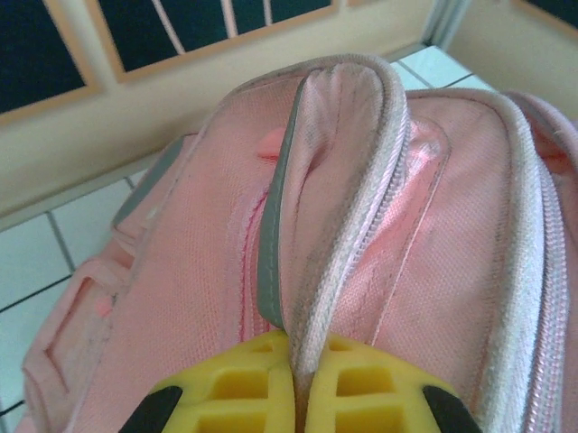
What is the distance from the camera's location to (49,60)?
1.162ft

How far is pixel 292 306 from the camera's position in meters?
0.087

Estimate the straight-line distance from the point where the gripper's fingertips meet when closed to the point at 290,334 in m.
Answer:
0.016

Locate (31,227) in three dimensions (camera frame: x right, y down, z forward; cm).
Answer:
(-30.6, 1.1, 42.3)

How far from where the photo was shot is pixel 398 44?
0.671 metres

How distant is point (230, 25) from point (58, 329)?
39.3cm

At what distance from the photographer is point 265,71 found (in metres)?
0.528

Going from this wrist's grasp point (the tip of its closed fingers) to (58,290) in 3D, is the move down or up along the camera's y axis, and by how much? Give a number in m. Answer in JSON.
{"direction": "down", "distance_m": 0.045}

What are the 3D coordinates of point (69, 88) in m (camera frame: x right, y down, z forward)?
(-0.237, -0.141, 0.384)

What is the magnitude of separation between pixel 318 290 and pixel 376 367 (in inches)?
0.76

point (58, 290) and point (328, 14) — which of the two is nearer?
point (58, 290)

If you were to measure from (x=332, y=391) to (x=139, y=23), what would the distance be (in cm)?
43.1

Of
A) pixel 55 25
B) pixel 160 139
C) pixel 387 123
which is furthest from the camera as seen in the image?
pixel 160 139

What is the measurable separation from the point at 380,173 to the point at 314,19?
0.507 meters

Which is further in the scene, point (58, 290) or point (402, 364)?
point (58, 290)

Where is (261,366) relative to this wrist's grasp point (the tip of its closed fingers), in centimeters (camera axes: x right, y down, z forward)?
(-0.7, -0.4, -2.2)

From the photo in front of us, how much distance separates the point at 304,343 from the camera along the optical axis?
0.074 metres

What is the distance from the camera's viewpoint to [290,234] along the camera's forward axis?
10.5 centimetres

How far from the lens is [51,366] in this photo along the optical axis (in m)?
0.324

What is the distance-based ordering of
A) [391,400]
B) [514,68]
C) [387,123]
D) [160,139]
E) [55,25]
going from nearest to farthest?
[391,400] < [387,123] < [55,25] < [160,139] < [514,68]

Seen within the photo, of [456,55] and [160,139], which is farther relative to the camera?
[456,55]

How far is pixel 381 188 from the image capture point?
88 millimetres

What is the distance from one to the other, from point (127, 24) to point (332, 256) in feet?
1.325

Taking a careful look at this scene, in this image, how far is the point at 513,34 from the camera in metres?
0.600

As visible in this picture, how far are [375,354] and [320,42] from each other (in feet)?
1.854

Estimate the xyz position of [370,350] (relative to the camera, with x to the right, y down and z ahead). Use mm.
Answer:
(19, 29, 79)

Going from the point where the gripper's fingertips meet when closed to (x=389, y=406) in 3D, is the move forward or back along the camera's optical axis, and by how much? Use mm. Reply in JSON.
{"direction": "back", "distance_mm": 35}
